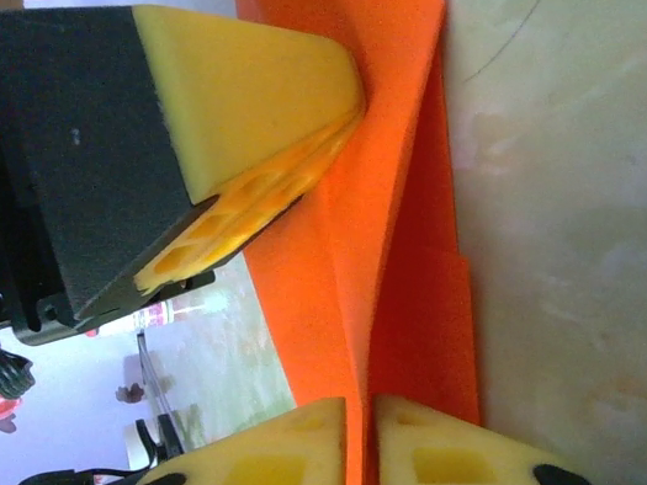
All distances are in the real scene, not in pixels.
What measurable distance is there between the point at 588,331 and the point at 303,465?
4.5cm

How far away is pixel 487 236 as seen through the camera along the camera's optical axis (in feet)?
0.24

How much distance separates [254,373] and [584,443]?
15.6 cm

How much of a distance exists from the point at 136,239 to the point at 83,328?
0.03m

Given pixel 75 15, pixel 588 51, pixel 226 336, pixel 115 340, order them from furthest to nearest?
1. pixel 115 340
2. pixel 226 336
3. pixel 75 15
4. pixel 588 51

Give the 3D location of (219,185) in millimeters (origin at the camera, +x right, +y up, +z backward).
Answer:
(-17, 10, -80)

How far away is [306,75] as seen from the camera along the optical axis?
0.09m

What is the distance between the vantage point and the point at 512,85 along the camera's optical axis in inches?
2.59

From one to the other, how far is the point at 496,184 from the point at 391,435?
42 mm

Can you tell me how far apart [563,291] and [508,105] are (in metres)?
0.03

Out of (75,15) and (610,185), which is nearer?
(610,185)

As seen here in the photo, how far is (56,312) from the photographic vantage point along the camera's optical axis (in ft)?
0.34

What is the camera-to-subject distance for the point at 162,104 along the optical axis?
0.264ft

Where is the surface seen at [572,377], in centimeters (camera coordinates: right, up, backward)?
(3.4, -1.9, -6.4)

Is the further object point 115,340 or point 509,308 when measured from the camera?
point 115,340

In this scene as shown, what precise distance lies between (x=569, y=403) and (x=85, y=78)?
93 millimetres

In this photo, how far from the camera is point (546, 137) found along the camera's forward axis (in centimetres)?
6.2

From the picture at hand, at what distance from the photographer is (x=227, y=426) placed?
26.6cm

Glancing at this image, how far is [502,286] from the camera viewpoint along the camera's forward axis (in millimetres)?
73

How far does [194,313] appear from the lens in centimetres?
30.5

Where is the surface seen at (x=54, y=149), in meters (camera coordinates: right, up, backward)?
(-0.048, 0.017, -0.088)

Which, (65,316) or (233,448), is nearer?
(233,448)

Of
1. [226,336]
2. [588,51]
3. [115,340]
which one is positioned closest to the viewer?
[588,51]
